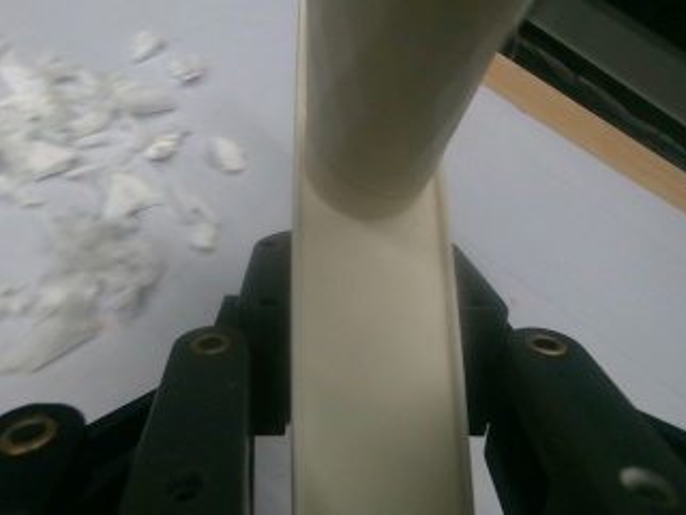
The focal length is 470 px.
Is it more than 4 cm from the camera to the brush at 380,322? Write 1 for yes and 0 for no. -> 1
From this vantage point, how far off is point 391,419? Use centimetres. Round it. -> 7 cm
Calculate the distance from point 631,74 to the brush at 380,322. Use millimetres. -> 1662 mm
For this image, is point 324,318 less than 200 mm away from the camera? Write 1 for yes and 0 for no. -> 1
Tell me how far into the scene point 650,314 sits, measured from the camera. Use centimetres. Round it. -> 28 cm
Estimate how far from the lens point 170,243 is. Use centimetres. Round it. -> 21 cm
